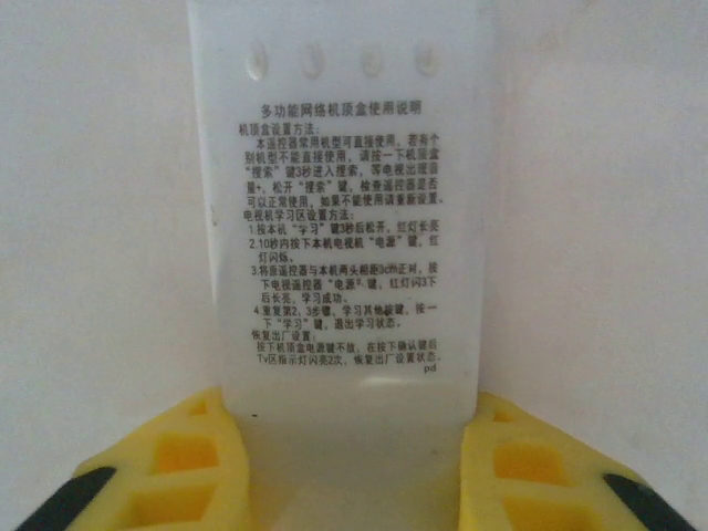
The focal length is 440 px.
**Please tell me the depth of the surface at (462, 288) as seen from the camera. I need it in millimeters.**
72 millimeters from the camera.

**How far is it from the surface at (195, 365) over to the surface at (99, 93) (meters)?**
Approximately 0.059 meters.

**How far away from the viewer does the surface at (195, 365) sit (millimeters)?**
Approximately 96 millimeters.

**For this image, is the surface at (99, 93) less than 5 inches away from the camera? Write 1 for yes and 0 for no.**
1

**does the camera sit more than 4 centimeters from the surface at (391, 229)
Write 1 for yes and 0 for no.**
1

